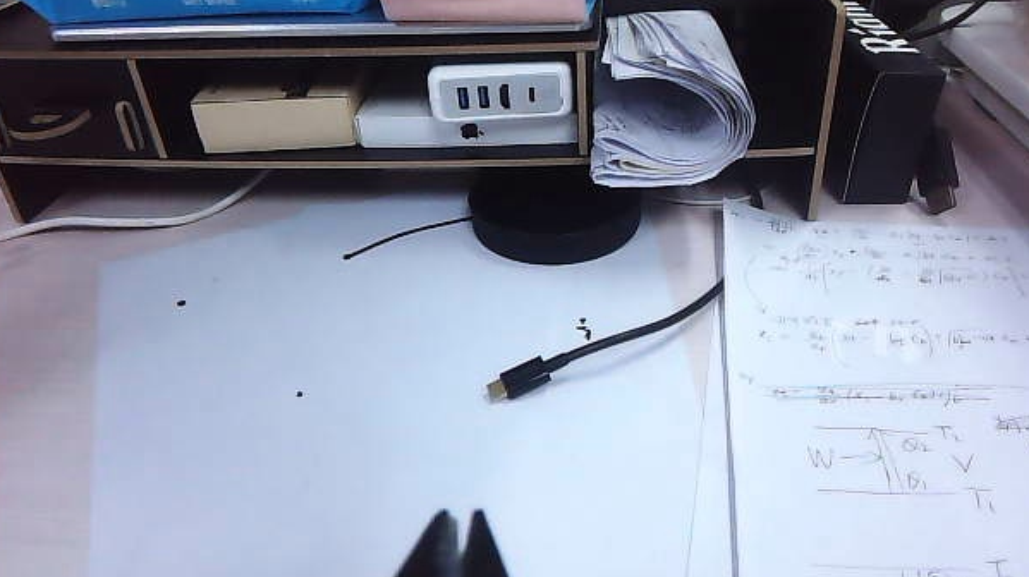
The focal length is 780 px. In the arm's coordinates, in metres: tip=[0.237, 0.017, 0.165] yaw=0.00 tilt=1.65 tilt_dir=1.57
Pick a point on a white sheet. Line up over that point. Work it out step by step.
White sheet: pixel (325, 394)
Where the gripper would land: below the picture
Error right in the picture ~ -0.096 m
Error up in the picture ~ 0.197 m
Picture right, in the arm's axes = (cos(yaw), sin(yaw)) = (cos(0.00), sin(0.00)) = (1.000, 0.000)
Picture up, in the arm's axes = (-sin(yaw), cos(yaw)) = (0.000, 1.000)
Move = error right * picture right + error up * picture up = -0.096 * (1.000, 0.000) + 0.197 * (0.000, 1.000) = (-0.096, 0.197) m
Goal = tip + move = (0.237, 0.017) + (-0.096, 0.197) = (0.141, 0.214) m
Length of the move = sqrt((-0.096)**2 + 0.197**2) = 0.219 m
Lined up to begin with (within 0.02 m)? 0.219 >= 0.02, so no
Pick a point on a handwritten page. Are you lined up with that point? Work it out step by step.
Handwritten page: pixel (907, 394)
Where the gripper would land: below the picture
Error right in the picture ~ 0.146 m
Error up in the picture ~ 0.186 m
Picture right, in the arm's axes = (cos(yaw), sin(yaw)) = (cos(0.00), sin(0.00)) = (1.000, 0.000)
Picture up, in the arm's axes = (-sin(yaw), cos(yaw)) = (0.000, 1.000)
Move = error right * picture right + error up * picture up = 0.146 * (1.000, 0.000) + 0.186 * (0.000, 1.000) = (0.146, 0.186) m
Goal = tip + move = (0.237, 0.017) + (0.146, 0.186) = (0.383, 0.203) m
Length of the move = sqrt(0.146**2 + 0.186**2) = 0.236 m
Lined up (within 0.02 m)? 0.236 >= 0.02, so no
